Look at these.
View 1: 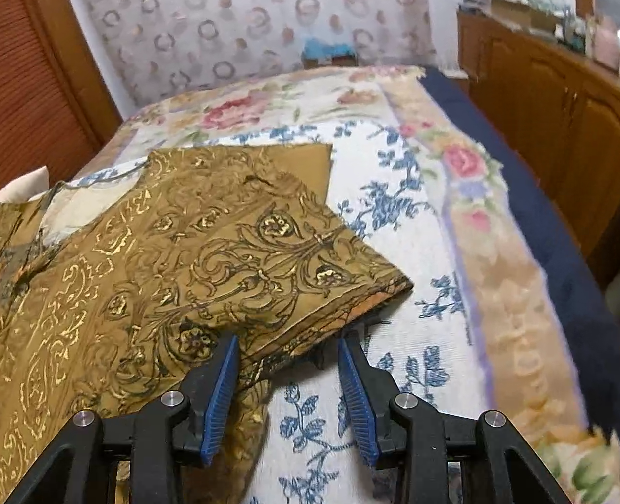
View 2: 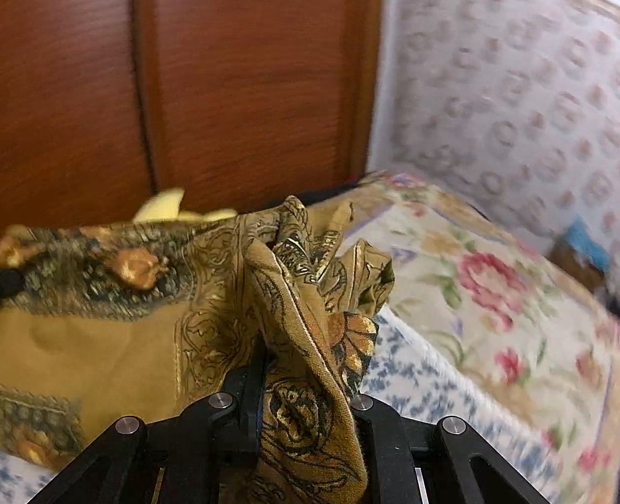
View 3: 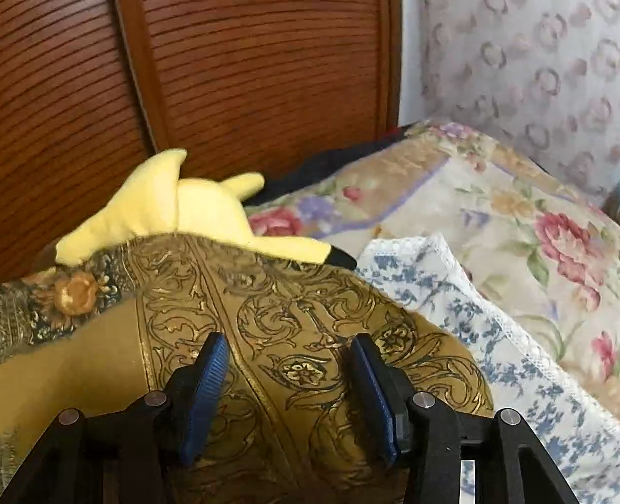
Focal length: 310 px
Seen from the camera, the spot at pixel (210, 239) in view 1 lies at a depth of 18 cm.
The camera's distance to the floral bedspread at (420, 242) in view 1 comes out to 16 cm.
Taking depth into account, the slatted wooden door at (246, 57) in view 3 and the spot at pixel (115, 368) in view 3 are 61 cm apart.
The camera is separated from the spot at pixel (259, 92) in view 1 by 111 cm.
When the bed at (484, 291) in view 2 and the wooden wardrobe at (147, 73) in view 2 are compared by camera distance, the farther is the bed.
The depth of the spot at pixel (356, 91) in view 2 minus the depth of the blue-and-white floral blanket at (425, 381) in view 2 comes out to 45 cm.
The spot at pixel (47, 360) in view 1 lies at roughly 13 cm from the camera.
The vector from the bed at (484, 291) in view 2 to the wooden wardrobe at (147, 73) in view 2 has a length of 103 cm.
